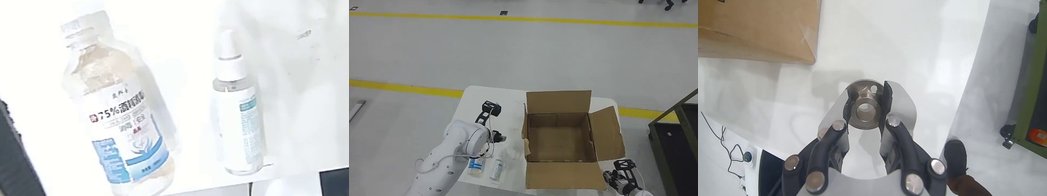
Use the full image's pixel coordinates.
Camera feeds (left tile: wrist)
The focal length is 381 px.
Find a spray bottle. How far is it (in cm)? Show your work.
Pixel: (237, 123)
Opposite edges: (227, 29), (246, 174)
Span in the image = √((246 − 227)² + (174 − 29)²) = 146 px
True span ≈ 13.7 cm
Distance from the camera = focal length × true span / span in the image = 381 × 13.7 / 146 = 35.8 cm
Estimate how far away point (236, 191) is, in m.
1.144
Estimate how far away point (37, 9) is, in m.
0.370
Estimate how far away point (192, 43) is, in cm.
36.7
